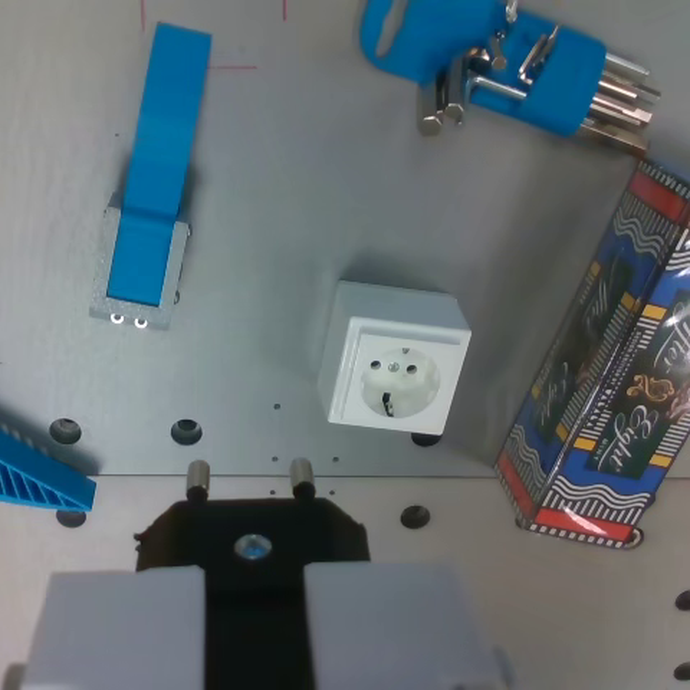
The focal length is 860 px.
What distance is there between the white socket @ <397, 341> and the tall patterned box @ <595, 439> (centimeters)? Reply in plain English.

The distance separating the white socket @ <397, 341> and the tall patterned box @ <595, 439> is roughly 11.3 cm.

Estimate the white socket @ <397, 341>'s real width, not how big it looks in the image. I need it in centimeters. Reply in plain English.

Measured across, the white socket @ <397, 341> comes to 6.9 cm.

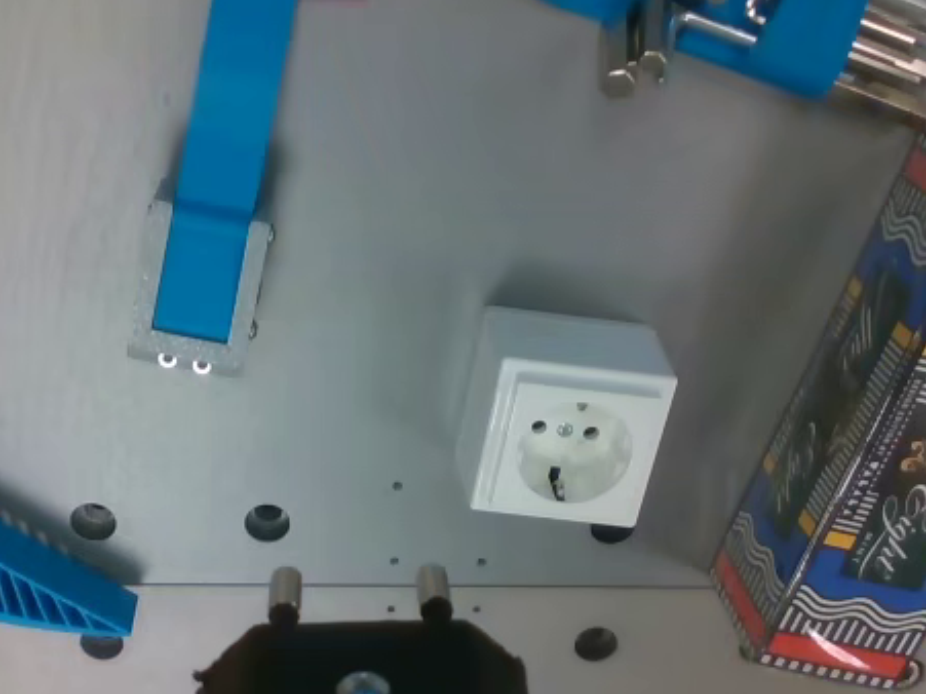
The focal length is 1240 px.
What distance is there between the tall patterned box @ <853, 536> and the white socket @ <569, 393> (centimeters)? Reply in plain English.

The distance separating the tall patterned box @ <853, 536> and the white socket @ <569, 393> is roughly 11.3 cm.

